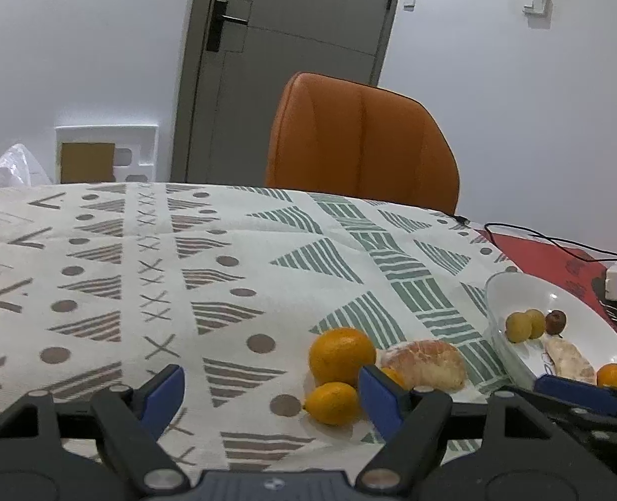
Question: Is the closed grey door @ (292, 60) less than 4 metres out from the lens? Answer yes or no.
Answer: yes

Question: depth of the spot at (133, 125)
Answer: 135.6 centimetres

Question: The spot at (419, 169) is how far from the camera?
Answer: 80.4 centimetres

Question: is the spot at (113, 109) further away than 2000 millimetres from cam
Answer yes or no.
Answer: no

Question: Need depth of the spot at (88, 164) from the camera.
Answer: 133.0 centimetres

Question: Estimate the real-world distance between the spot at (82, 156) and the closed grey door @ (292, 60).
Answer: 97.8 centimetres

